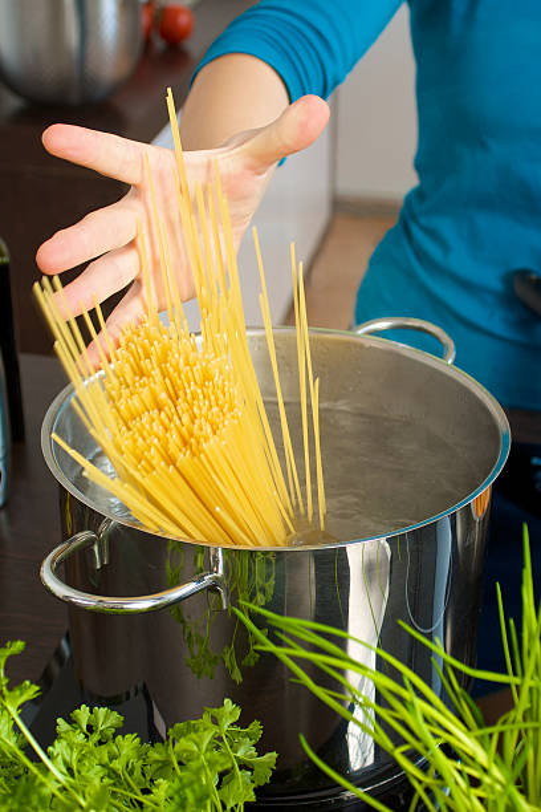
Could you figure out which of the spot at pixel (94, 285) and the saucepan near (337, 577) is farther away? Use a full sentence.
Between the saucepan near (337, 577) and the spot at pixel (94, 285), the one that lies farther from the camera is the spot at pixel (94, 285).
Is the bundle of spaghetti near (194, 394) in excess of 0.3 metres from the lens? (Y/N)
Y
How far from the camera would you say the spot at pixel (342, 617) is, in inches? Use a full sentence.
From the lens, the spot at pixel (342, 617) is about 29.8 inches away.
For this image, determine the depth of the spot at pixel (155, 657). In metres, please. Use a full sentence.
In this image, the depth of the spot at pixel (155, 657) is roughly 0.787 metres.
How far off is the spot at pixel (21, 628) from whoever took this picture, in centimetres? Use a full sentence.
The z-distance from the camera to the spot at pixel (21, 628) is 95.4 centimetres.
